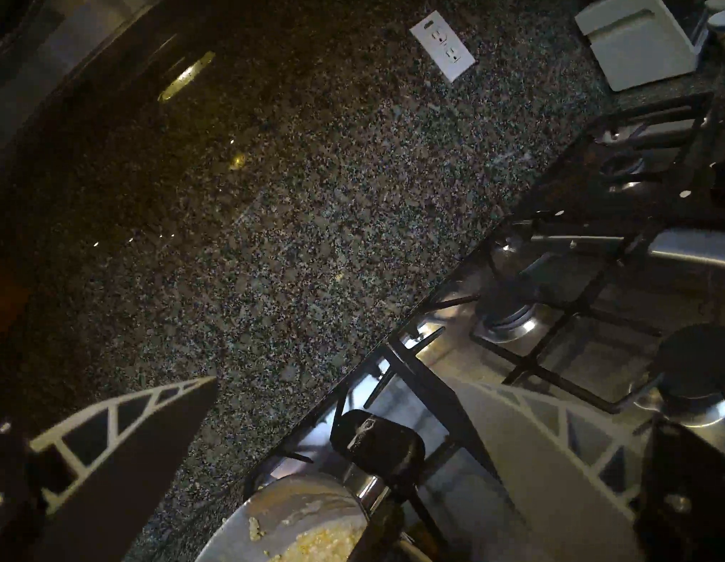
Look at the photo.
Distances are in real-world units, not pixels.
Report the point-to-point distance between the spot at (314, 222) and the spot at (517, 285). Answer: about 31 centimeters
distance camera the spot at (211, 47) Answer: about 46 centimeters
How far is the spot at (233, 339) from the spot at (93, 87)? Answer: about 42 centimeters
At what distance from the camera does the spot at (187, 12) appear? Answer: about 43 centimeters
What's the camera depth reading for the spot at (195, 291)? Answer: about 51 centimeters
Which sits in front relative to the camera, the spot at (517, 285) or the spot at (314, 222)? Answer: the spot at (517, 285)
